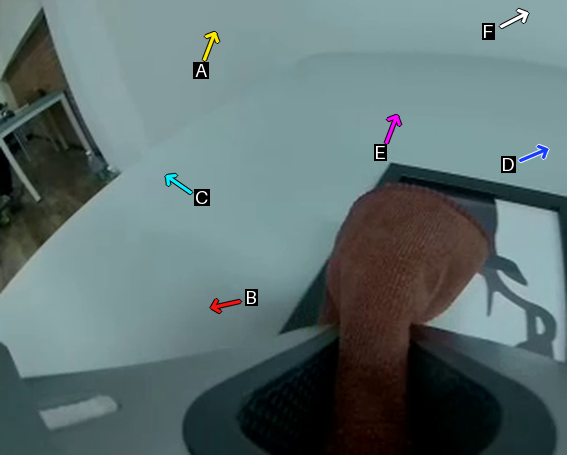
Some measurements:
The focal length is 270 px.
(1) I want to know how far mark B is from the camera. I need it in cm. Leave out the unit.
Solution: 17.3
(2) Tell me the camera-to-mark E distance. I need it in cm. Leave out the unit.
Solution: 28.6
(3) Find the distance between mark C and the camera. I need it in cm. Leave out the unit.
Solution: 31.6
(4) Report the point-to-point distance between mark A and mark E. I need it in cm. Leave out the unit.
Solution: 77.3
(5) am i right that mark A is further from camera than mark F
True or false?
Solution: true
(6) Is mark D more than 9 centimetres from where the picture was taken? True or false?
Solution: true
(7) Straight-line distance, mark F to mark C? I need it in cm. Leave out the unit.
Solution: 77.0
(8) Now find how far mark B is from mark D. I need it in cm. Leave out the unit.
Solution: 31.3
